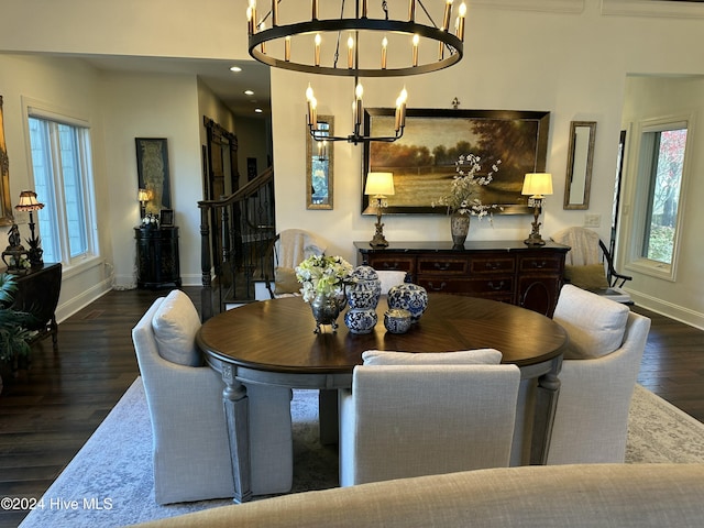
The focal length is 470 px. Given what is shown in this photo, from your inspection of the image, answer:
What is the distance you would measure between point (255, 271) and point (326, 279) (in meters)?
3.44

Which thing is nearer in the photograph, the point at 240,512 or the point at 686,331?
the point at 240,512

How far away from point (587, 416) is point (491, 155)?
9.85 feet

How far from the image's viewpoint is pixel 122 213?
651 cm

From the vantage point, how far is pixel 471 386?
1.58 m

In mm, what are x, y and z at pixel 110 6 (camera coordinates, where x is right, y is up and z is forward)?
(-2074, 2216, 4051)

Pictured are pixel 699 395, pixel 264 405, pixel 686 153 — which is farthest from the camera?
pixel 686 153

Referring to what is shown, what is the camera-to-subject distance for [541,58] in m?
4.56

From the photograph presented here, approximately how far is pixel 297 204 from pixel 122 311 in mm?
2513

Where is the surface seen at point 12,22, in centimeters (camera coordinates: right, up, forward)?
(-287, 204, 399)

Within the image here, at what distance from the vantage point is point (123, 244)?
657 cm

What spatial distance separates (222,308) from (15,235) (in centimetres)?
184

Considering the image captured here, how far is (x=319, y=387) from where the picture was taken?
1858 millimetres

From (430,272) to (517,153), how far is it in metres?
1.53

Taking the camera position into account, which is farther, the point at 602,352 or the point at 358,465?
the point at 602,352

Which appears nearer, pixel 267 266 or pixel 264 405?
pixel 264 405

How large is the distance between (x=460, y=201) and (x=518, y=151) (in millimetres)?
843

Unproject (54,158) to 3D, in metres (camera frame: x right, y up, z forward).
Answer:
(-3.34, 1.18, 5.29)

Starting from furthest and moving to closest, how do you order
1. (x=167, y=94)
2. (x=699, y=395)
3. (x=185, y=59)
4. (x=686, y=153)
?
(x=167, y=94)
(x=686, y=153)
(x=185, y=59)
(x=699, y=395)

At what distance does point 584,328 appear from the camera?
7.62 ft

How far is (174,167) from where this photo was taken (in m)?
6.49

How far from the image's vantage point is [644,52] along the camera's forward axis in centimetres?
463

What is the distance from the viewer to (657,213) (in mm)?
5848
